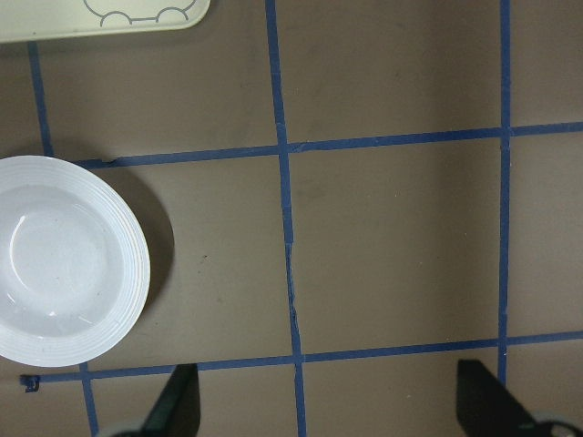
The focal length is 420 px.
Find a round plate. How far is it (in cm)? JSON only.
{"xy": [65, 260], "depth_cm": 45.7}
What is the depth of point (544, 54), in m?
0.438
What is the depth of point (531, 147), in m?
0.455
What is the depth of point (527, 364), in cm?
49.8
